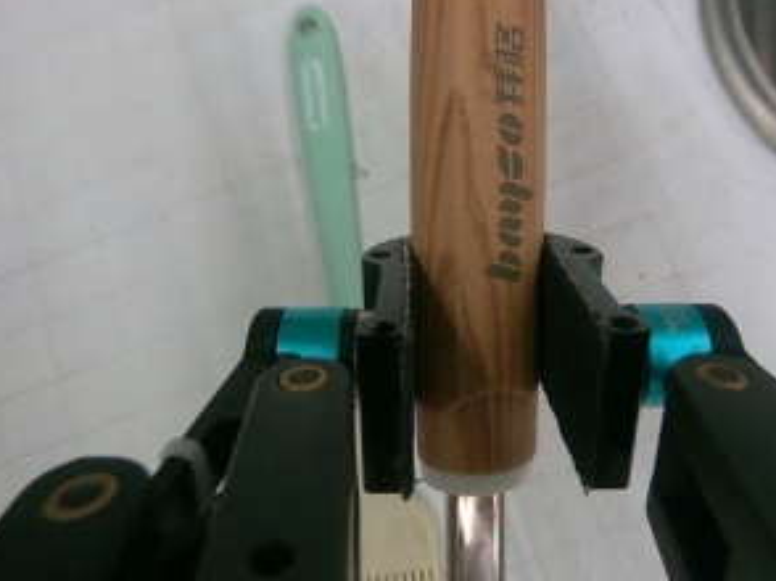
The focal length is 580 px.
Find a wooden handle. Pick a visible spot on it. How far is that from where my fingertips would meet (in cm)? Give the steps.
Where the fingertips would meet: pixel (462, 296), depth ~ 11.2 cm
Wooden handle: pixel (476, 109), depth ~ 9.3 cm
Forward = object depth - fingertip depth = 9.3 - 11.2 = -1.9 cm
Right of the fingertips ~ 0.1 cm
Down from the fingertips ~ -3.1 cm
Distance = sqrt(forward**2 + right**2 + down**2) = sqrt((-1.9)**2 + 0.1**2 + (-3.1)**2) = 3.6 cm
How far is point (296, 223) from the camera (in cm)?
18.3
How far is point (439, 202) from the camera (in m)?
0.10
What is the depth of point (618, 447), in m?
0.08
